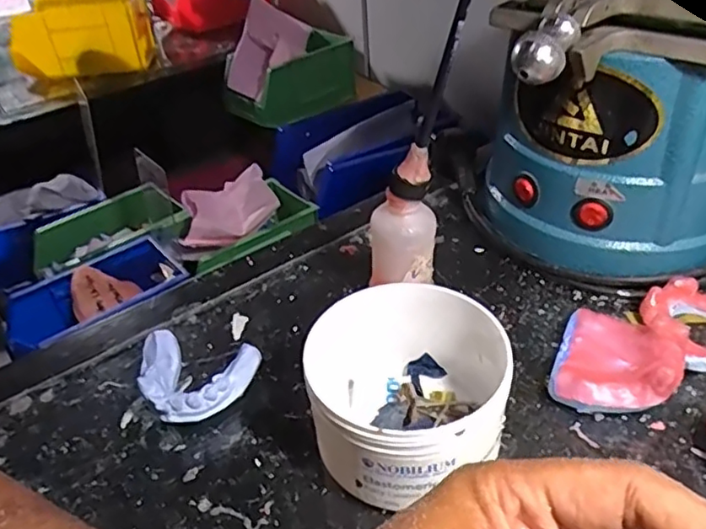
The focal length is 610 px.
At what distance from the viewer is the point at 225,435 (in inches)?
12.49

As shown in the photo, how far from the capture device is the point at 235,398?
32.5 centimetres

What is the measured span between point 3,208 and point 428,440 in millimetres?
677

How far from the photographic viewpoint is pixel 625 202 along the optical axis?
346mm

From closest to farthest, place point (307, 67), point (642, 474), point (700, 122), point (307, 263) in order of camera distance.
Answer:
1. point (642, 474)
2. point (700, 122)
3. point (307, 263)
4. point (307, 67)

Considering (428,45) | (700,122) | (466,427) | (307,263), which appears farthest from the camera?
(428,45)

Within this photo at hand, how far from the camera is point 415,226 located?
1.081 ft

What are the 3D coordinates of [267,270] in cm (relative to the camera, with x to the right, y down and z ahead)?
(-6.0, 0.4, 42.5)

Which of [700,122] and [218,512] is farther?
[700,122]

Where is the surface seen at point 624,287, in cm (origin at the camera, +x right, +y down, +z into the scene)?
(16.6, 1.4, 36.9)

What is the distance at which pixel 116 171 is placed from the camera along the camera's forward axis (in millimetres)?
937

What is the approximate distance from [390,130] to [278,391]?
48.8 centimetres

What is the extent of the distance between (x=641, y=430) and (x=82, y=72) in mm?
751

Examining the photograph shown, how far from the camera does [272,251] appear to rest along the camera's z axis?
44.1 centimetres

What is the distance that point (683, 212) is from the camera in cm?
34.8

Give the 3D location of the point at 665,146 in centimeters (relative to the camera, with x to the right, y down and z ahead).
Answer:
(16.9, -6.4, 32.7)

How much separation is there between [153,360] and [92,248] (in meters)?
0.348

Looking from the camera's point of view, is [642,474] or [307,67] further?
[307,67]

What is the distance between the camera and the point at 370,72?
910mm

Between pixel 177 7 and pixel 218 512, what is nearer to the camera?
pixel 218 512

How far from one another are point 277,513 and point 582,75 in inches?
10.21

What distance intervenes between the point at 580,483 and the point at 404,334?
16.2cm

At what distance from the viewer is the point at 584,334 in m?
0.336
